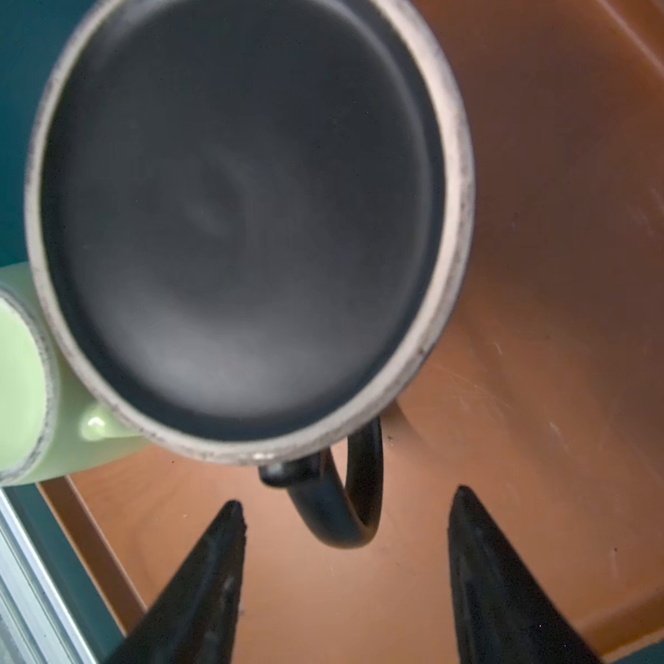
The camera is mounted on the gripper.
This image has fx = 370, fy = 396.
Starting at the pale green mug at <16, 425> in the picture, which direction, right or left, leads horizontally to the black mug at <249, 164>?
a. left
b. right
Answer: b
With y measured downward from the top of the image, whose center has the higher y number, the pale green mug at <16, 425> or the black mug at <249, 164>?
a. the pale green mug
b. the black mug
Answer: a
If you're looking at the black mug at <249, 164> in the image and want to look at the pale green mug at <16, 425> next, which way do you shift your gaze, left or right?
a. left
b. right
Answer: a
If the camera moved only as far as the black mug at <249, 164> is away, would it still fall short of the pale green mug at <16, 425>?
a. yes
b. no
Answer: a
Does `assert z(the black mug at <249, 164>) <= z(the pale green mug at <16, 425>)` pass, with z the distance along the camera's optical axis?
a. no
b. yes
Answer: b
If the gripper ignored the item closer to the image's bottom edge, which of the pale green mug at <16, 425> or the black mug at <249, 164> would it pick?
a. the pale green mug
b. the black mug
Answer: b
